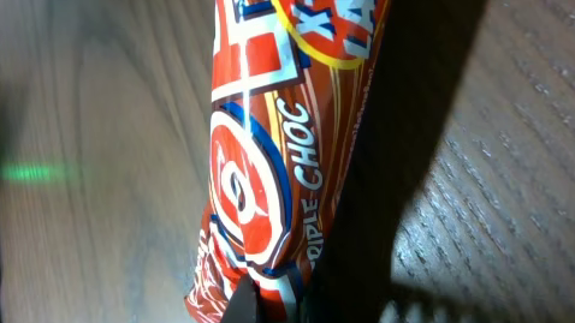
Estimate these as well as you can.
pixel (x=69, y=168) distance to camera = 18.7 centimeters
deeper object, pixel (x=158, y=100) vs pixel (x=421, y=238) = pixel (x=158, y=100)
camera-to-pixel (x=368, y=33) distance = 6.7 centimeters
